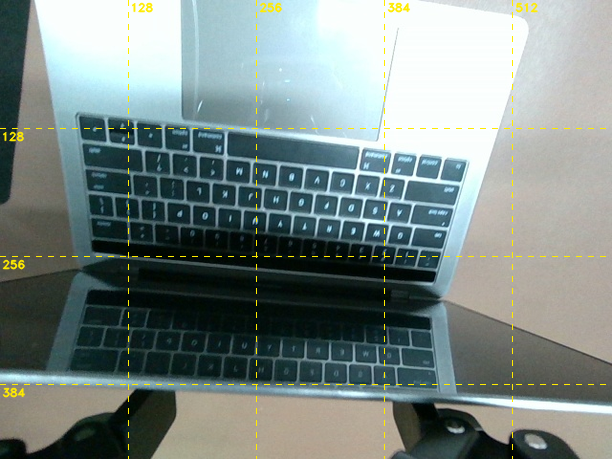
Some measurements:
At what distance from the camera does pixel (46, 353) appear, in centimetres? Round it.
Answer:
15 cm
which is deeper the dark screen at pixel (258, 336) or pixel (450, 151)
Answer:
pixel (450, 151)
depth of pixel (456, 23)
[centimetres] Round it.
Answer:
23 cm
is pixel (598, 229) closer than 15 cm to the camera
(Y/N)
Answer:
N
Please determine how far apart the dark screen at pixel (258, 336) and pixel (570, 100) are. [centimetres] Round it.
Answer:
27 cm
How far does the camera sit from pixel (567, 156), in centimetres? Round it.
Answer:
27 cm
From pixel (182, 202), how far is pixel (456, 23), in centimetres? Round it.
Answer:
22 cm
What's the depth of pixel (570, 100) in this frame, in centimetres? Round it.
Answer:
26 cm
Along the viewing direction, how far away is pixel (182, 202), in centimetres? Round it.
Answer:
27 cm
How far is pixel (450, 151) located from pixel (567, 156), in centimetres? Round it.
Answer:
9 cm
